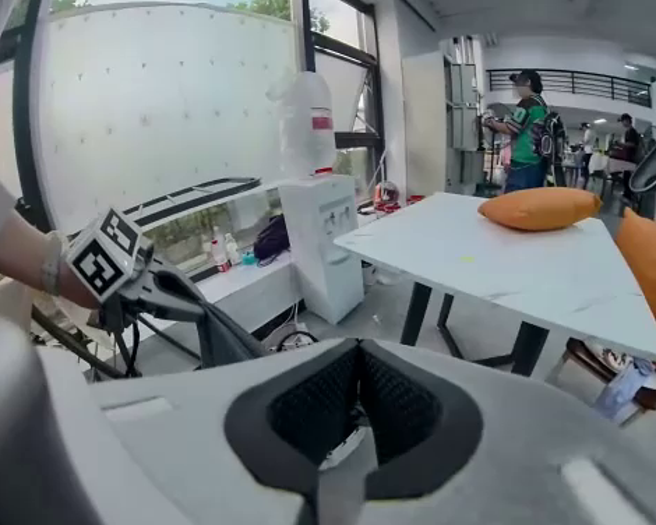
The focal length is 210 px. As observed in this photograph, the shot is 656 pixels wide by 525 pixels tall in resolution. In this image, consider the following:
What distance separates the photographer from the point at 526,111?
86.4 cm

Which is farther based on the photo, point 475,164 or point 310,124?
point 475,164

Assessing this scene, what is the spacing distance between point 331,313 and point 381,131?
71.34 inches

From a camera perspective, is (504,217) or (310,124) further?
(310,124)

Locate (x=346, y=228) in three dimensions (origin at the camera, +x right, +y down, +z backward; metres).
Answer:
(0.096, -0.178, -1.086)

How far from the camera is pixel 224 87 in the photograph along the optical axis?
0.94 meters

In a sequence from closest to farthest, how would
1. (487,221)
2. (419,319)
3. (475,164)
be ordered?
(487,221)
(419,319)
(475,164)

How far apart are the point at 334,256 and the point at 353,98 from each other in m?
1.57

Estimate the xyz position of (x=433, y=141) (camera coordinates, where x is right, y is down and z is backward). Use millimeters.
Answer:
(921, -1075, -1544)

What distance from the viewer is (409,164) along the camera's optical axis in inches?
71.75

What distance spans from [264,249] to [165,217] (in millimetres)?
890

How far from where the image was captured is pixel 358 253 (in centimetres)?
48.5

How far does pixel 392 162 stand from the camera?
193.8cm

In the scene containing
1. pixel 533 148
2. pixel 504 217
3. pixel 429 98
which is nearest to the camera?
pixel 504 217

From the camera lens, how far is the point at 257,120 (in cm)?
115.0

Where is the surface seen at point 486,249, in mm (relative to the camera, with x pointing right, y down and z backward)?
(358, -22, -399)

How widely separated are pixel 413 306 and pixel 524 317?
38.3cm

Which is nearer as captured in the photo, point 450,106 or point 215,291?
point 215,291

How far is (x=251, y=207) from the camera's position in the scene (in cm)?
137.2

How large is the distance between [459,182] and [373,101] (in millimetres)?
1328

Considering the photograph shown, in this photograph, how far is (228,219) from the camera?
129.4 cm

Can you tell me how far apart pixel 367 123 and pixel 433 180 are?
34.88 inches

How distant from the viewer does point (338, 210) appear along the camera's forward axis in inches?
39.44
